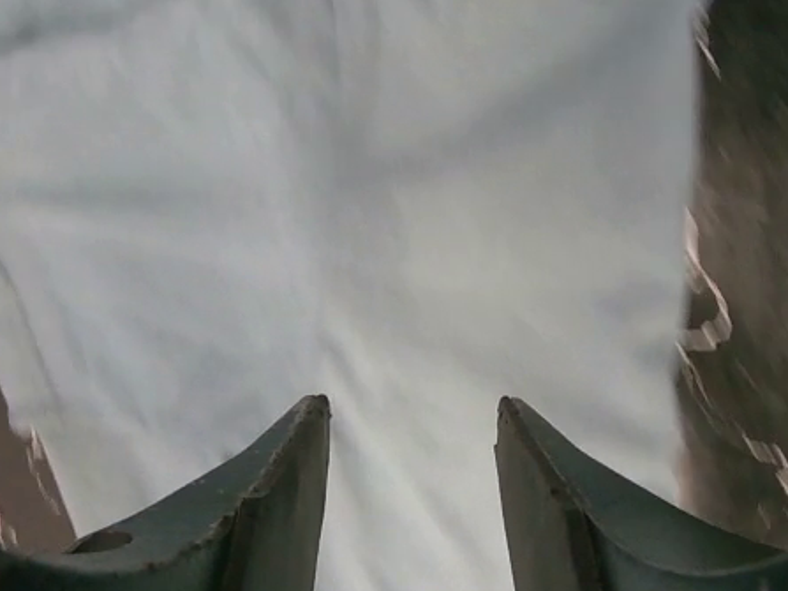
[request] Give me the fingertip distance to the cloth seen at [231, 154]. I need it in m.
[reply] 0.129 metres.
